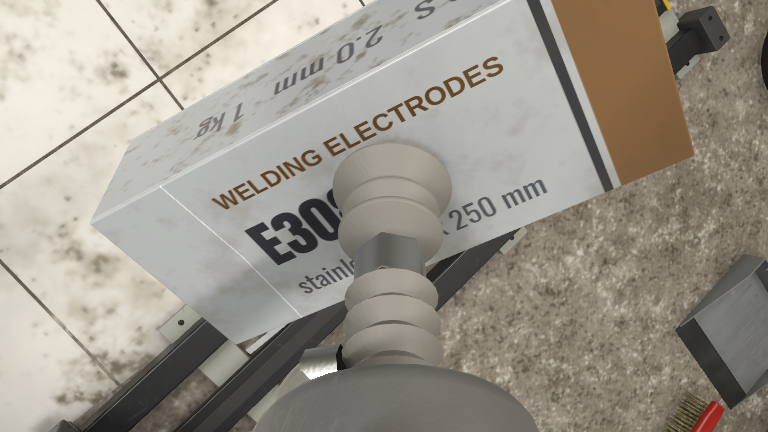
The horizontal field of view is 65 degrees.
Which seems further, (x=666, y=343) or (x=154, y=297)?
(x=666, y=343)

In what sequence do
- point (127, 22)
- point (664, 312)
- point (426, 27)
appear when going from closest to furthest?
point (426, 27)
point (127, 22)
point (664, 312)

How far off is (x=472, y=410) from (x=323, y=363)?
32 mm

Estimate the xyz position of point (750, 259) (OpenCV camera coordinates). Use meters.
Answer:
(0.715, 0.085, 1.176)

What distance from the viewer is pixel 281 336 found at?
0.886 m

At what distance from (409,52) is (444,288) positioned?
860mm

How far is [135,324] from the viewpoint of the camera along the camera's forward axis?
84.2 centimetres

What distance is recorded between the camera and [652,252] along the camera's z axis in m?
1.125

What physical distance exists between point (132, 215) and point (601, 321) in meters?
1.095

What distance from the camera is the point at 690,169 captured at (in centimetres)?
113.3

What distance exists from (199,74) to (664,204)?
847 mm

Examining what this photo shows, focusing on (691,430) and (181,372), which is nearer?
(181,372)

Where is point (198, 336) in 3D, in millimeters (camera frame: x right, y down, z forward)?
(-256, 167, 834)

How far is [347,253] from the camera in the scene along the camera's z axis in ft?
0.385

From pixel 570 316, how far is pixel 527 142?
1029mm

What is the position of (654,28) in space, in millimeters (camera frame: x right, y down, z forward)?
(46, -32, 103)

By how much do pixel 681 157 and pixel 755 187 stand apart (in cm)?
126.4

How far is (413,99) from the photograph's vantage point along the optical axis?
11.1 cm

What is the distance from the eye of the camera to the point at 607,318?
3.636 ft

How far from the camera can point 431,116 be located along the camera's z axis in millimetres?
113

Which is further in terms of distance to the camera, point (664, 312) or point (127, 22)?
point (664, 312)

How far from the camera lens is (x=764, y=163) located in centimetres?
119.1

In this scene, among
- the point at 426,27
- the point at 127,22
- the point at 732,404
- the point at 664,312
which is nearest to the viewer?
the point at 426,27
